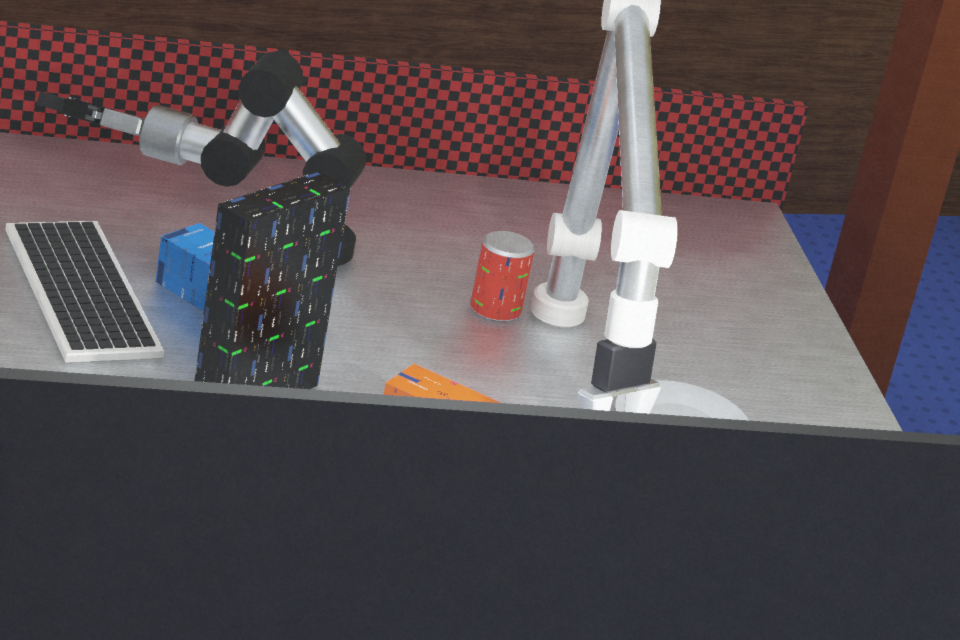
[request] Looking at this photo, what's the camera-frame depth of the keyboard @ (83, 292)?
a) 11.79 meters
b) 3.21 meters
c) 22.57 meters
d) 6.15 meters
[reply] b)
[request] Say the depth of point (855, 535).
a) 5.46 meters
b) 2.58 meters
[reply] b)
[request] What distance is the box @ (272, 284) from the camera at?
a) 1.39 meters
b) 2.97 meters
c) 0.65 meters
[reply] b)
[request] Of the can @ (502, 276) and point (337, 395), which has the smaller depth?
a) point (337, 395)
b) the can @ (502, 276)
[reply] a)
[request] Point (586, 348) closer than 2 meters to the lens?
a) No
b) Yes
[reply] a)
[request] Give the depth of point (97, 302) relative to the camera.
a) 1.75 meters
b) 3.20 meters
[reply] b)
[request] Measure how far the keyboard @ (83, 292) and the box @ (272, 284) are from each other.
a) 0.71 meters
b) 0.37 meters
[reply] b)
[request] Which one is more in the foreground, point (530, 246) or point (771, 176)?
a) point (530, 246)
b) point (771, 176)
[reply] a)
